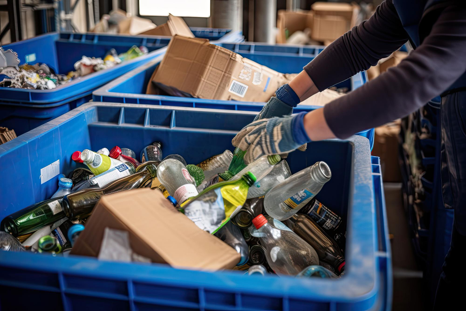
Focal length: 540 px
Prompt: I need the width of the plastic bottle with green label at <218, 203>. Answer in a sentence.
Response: Side to side, the width of the plastic bottle with green label at <218, 203> is about 0.09 m.

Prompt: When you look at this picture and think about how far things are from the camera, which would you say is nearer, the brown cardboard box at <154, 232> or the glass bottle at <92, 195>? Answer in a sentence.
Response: The nearer to the camera, of the brown cardboard box at <154, 232> and the glass bottle at <92, 195>, is the brown cardboard box.

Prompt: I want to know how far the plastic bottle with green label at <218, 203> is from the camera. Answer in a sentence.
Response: Looking through the camera, the plastic bottle with green label at <218, 203> is about 1.24 m away.

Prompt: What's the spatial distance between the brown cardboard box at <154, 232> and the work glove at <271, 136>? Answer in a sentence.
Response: In the real scene, the brown cardboard box at <154, 232> and the work glove at <271, 136> are separated by 0.35 m, point to point.

